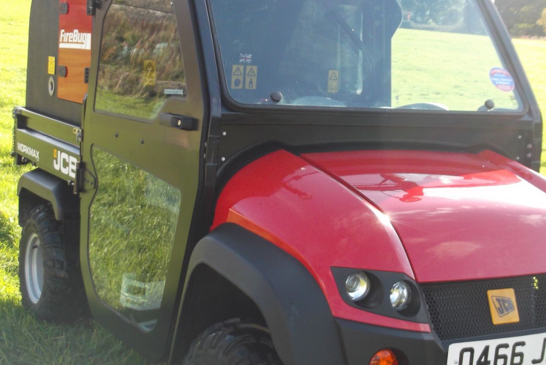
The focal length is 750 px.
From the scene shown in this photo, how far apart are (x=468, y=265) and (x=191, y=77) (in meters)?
1.24

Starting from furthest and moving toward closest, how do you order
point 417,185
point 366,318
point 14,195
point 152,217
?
point 14,195 > point 152,217 > point 417,185 > point 366,318

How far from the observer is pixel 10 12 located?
34362mm

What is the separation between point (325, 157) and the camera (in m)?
2.87

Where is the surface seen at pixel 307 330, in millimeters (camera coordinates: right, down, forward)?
(102, 433, 2202)

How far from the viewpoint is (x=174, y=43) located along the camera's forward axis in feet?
9.85

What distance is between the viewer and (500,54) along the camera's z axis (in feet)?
11.2

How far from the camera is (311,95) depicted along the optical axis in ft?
10.0

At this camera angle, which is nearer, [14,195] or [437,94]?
[437,94]

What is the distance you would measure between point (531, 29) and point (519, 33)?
3.77 metres

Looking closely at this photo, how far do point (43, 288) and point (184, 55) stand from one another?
1980mm

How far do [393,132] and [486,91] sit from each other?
540 millimetres

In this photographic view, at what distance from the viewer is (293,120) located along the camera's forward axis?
291 centimetres

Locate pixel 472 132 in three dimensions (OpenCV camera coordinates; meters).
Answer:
(0.86, -0.21, 3.24)

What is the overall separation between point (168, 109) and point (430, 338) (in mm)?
1404

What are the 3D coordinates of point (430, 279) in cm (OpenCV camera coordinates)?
(47, 29, 224)

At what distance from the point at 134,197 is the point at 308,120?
931 mm

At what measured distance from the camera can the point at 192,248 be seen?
2908 mm

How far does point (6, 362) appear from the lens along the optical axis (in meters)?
3.84

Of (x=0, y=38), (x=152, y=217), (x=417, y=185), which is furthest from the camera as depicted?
(x=0, y=38)

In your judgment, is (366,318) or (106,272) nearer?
(366,318)

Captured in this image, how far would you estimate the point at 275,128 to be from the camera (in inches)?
114

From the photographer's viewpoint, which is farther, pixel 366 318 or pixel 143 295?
pixel 143 295
